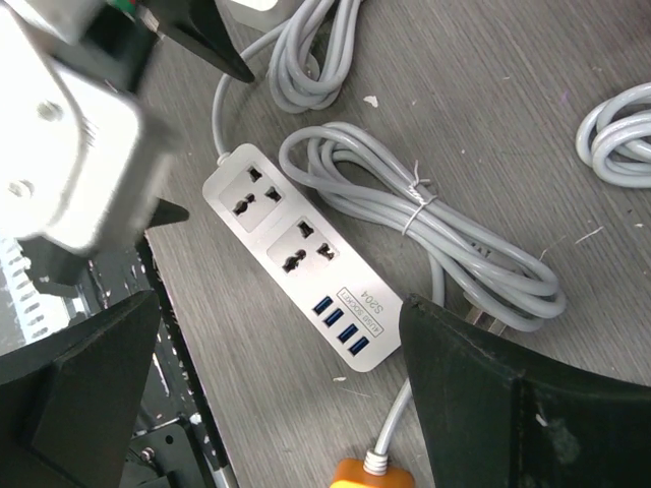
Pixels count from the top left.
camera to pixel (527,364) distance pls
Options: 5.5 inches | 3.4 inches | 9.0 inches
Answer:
3.4 inches
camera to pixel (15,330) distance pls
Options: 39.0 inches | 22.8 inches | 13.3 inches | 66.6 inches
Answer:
13.3 inches
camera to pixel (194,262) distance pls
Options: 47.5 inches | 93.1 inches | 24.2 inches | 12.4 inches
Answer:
12.4 inches
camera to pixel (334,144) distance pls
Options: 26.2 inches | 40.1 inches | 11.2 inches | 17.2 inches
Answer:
11.2 inches
